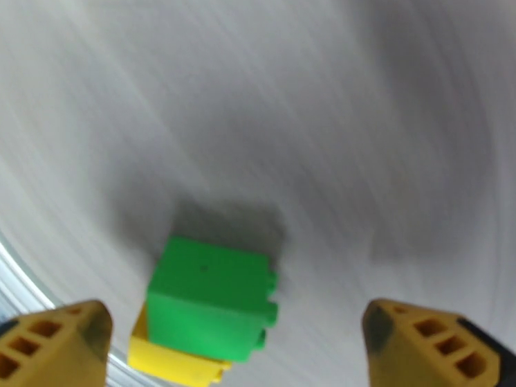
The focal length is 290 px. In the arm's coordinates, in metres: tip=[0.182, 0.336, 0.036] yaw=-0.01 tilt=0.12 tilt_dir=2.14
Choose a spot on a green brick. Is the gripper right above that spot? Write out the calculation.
Green brick: at (209, 297)
Going straight down, the gripper lands at: (247, 322)
Offset right in the picture ≈ -0.012 m
Offset up in the picture ≈ 0.012 m
Picture right, in the arm's axes = (cos(yaw), sin(yaw)) = (cos(-0.01), sin(-0.01)) = (1.000, -0.010)
Picture up, in the arm's axes = (-sin(yaw), cos(yaw)) = (0.010, 1.000)
Move = offset right × picture right + offset up × picture up = -0.012 × (1.000, -0.010) + 0.012 × (0.010, 1.000) = (-0.012, 0.012) m
Target = tip + move = (0.182, 0.336) + (-0.012, 0.012) = (0.170, 0.348) m
Distance to move = √((-0.012)² + 0.012²) = 0.017 m
Lined up (within 0.02 m)? 0.017 < 0.02, so yes
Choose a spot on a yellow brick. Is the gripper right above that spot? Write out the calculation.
Yellow brick: at (173, 365)
Going straight down, the gripper lands at: (247, 322)
Offset right in the picture ≈ -0.031 m
Offset up in the picture ≈ -0.031 m
Picture right, in the arm's axes = (cos(yaw), sin(yaw)) = (cos(-0.01), sin(-0.01)) = (1.000, -0.010)
Picture up, in the arm's axes = (-sin(yaw), cos(yaw)) = (0.010, 1.000)
Move = offset right × picture right + offset up × picture up = -0.031 × (1.000, -0.010) + (-0.031) × (0.010, 1.000) = (-0.031, -0.031) m
Target = tip + move = (0.182, 0.336) + (-0.031, -0.031) = (0.151, 0.305) m
Distance to move = √((-0.031)² + (-0.031)²) = 0.044 m
Lined up (within 0.02 m)? 0.044 ≥ 0.02, so no
